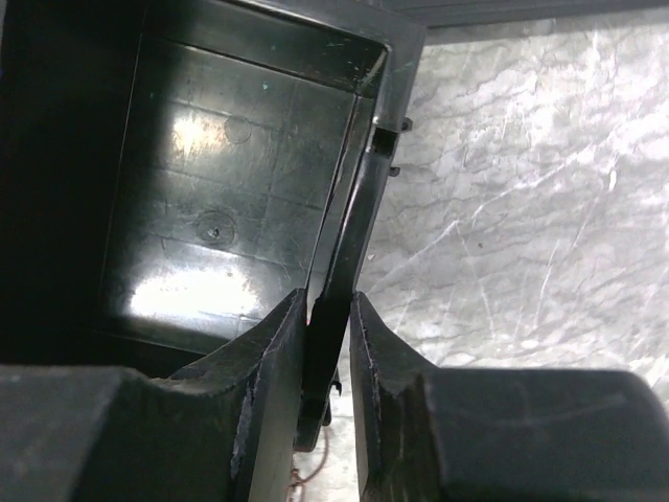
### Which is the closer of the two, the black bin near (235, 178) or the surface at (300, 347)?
That's the surface at (300, 347).

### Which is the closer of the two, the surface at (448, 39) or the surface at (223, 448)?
That's the surface at (223, 448).

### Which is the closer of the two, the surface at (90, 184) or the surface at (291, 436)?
That's the surface at (291, 436).

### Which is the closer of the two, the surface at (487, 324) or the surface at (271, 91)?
That's the surface at (271, 91).

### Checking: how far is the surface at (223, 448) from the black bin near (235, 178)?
15.3 cm or so.

